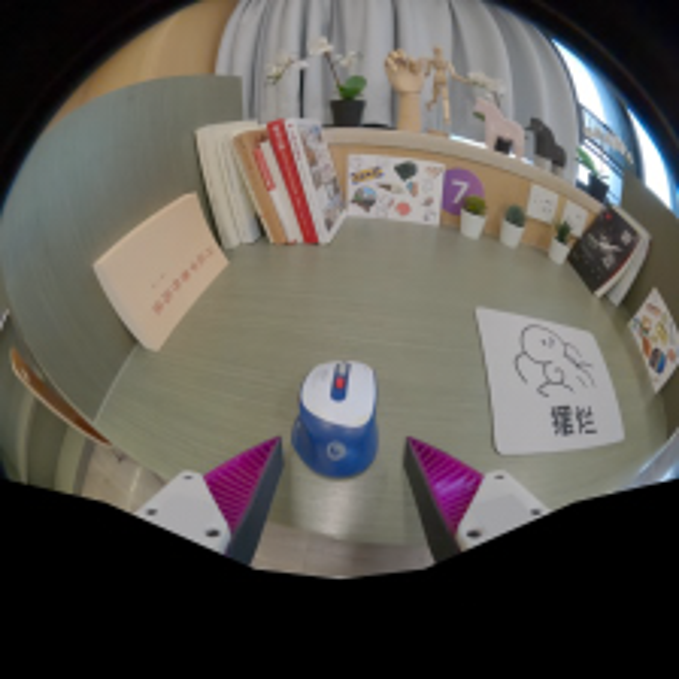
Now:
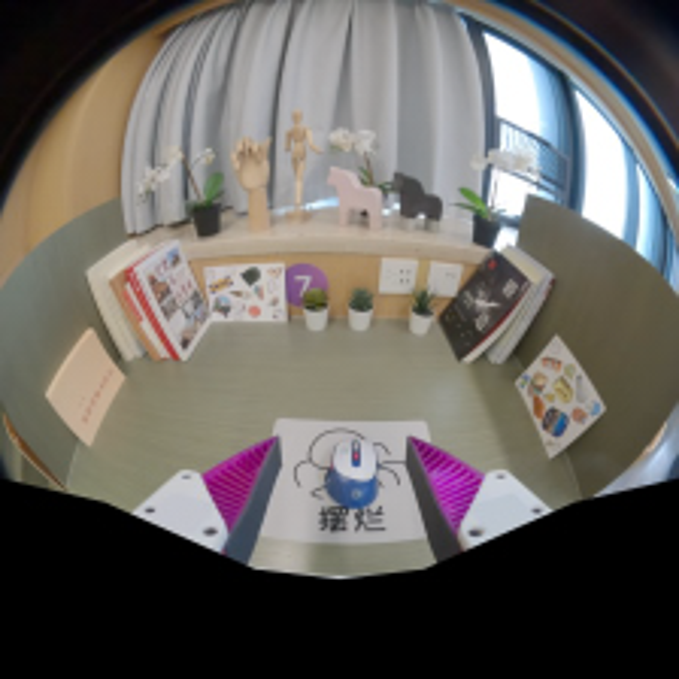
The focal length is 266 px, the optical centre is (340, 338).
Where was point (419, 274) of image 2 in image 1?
[558, 208]
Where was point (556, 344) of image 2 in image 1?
[654, 294]
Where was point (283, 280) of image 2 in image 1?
[441, 181]
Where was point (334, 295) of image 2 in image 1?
[490, 207]
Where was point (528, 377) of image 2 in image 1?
[638, 320]
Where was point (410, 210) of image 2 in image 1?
[543, 152]
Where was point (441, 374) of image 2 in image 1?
[585, 299]
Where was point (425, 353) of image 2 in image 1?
[569, 279]
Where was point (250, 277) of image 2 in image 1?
[404, 171]
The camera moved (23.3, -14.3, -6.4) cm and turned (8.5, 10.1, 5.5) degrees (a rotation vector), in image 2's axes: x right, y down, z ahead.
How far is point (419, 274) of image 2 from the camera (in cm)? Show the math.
Match in image 1: (558, 208)
Lens distortion: too large to triangulate
Depth by eye ~ 60.6 cm
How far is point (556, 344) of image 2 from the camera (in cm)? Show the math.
Match in image 1: (654, 294)
Lens distortion: too large to triangulate
Depth by eye ~ 40.6 cm
